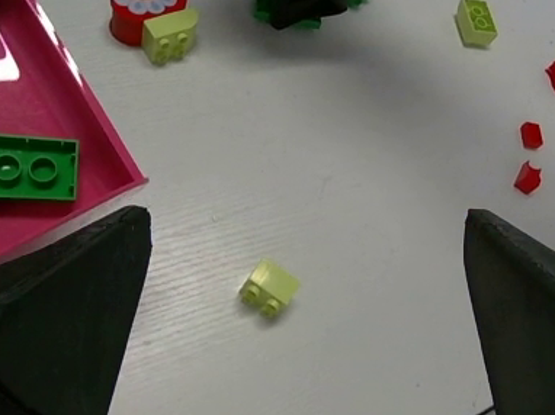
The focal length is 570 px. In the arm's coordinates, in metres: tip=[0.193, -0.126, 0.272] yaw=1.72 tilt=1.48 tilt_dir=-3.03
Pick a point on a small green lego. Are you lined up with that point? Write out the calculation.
Small green lego: pixel (269, 288)
Going straight down, the gripper lands at: (169, 399)
Error right in the picture ~ 0.051 m
Error up in the picture ~ 0.068 m
Picture right, in the arm's axes = (cos(yaw), sin(yaw)) = (cos(1.72), sin(1.72)) = (-0.149, 0.989)
Picture up, in the arm's axes = (-sin(yaw), cos(yaw)) = (-0.989, -0.149)
Move = error right * picture right + error up * picture up = 0.051 * (-0.149, 0.989) + 0.068 * (-0.989, -0.149) = (-0.075, 0.040) m
Goal = tip + move = (0.193, -0.126) + (-0.075, 0.040) = (0.118, -0.086) m
Distance to move = sqrt((-0.075)**2 + 0.040**2) = 0.085 m
Lined up (within 0.02 m)? 0.085 >= 0.02, so no
